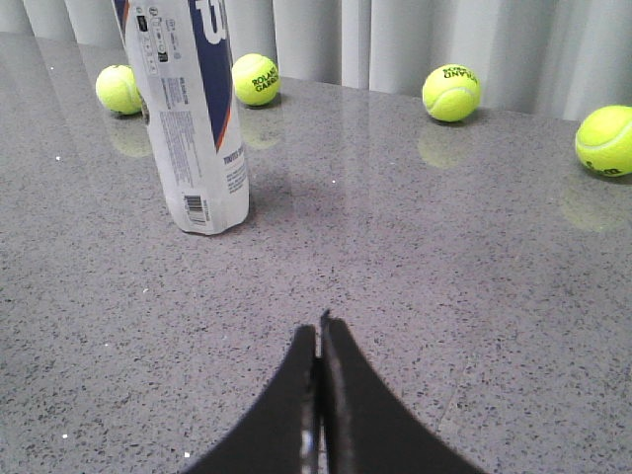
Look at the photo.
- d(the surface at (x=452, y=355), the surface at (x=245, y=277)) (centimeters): 16.3
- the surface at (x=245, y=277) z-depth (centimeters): 38.0
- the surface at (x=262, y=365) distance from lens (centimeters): 30.8
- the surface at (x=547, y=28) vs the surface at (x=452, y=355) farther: surface at (x=547, y=28)
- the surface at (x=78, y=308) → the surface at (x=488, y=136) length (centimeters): 46.4
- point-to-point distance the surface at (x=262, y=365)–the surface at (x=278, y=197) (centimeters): 20.6
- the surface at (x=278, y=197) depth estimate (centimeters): 47.8
